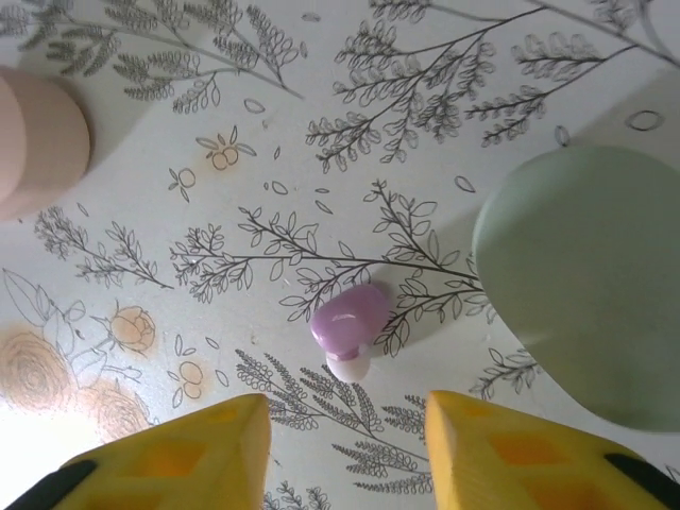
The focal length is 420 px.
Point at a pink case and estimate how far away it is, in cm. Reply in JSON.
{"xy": [38, 137], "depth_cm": 11.3}
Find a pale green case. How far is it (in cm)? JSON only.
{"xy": [583, 287], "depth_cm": 7.6}
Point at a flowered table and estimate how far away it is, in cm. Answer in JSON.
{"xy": [510, 85], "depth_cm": 9.6}
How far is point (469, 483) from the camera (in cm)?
6.6
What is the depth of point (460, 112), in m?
0.10
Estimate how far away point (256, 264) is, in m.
0.12
